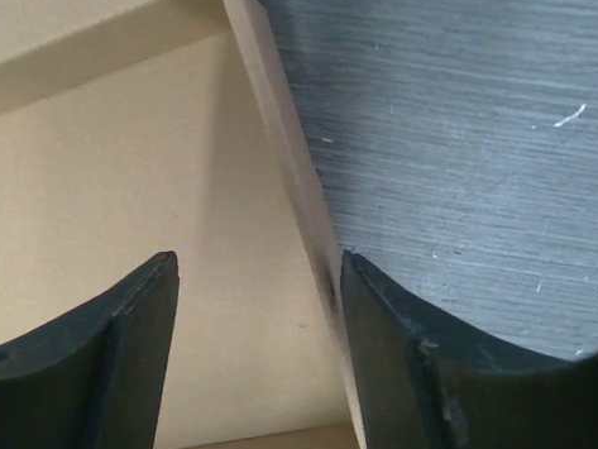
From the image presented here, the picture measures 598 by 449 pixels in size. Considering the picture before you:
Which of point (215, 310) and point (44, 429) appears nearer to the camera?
point (44, 429)

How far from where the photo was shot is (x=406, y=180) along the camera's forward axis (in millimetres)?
200

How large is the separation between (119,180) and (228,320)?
7.9cm

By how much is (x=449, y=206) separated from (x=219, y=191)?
9.4 centimetres

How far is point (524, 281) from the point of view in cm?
21.0

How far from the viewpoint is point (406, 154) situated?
7.77 inches

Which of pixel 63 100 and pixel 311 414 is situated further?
pixel 311 414

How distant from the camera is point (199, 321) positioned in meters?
0.228

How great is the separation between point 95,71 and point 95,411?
0.514 ft

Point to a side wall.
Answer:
[288,157]

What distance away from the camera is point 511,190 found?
19.9 cm

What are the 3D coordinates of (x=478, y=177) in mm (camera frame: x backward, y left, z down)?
(-198, -70, -18)

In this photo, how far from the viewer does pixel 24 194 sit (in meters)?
0.215

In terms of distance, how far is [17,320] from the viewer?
236 mm

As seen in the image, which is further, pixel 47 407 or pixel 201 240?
pixel 201 240

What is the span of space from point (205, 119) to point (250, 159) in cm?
2.5

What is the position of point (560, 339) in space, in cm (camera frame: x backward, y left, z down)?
(-21.7, -10.9, 4.8)

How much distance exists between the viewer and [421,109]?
191 mm
